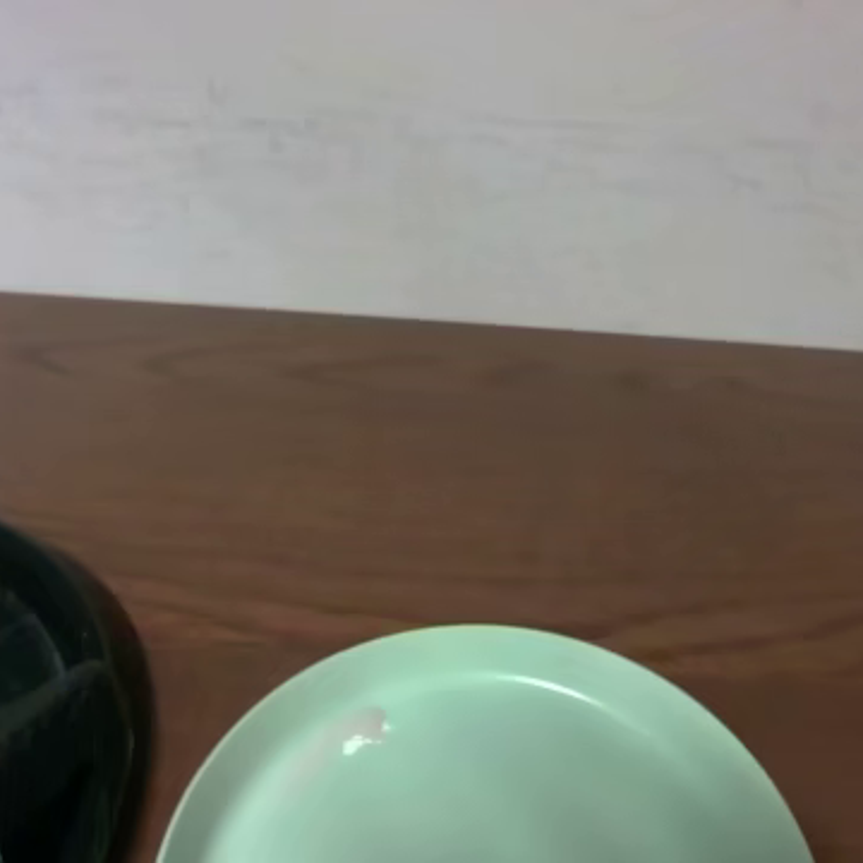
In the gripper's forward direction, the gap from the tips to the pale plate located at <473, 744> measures 13.5 cm.
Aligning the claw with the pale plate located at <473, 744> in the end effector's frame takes 0.7 cm left and 14.9 cm down.
